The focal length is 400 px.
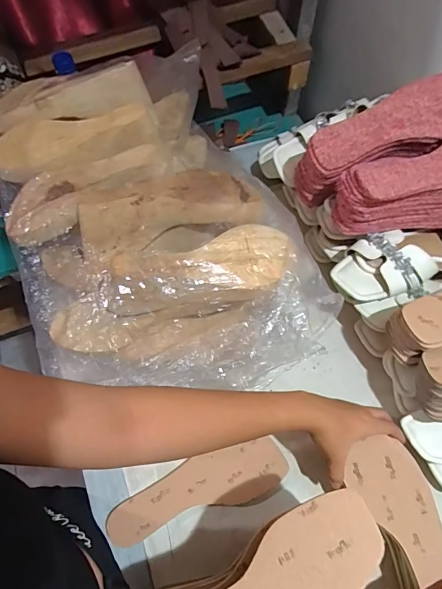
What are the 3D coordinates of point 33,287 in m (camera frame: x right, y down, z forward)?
(-0.214, -0.001, 0.458)

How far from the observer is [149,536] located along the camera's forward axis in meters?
0.459

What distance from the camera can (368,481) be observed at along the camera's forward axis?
0.441m

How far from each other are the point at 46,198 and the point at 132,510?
0.396m

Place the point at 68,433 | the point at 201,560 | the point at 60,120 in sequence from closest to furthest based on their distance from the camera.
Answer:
the point at 68,433, the point at 201,560, the point at 60,120

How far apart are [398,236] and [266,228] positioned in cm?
23.9

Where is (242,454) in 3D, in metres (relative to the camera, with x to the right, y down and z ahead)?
(0.029, 0.221, 0.509)

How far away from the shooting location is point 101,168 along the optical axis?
0.499 metres

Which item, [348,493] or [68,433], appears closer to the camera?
[68,433]

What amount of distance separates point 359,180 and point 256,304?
0.639 feet

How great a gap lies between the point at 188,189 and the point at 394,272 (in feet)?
0.983

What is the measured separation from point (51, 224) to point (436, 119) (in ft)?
1.708

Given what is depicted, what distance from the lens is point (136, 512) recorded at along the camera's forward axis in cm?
46.7

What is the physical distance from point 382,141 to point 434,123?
0.073 meters

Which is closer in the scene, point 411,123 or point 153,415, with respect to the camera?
point 153,415

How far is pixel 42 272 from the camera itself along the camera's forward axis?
46.0 centimetres

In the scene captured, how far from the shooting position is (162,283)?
409 mm

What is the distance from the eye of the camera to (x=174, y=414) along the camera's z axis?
35.8 centimetres

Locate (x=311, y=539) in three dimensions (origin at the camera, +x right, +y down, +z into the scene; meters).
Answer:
(0.079, 0.216, 0.317)

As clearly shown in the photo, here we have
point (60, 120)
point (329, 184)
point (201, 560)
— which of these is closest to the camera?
point (201, 560)

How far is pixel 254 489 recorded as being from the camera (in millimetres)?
487

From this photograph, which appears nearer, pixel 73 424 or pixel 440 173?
pixel 73 424

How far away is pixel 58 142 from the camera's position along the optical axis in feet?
1.726
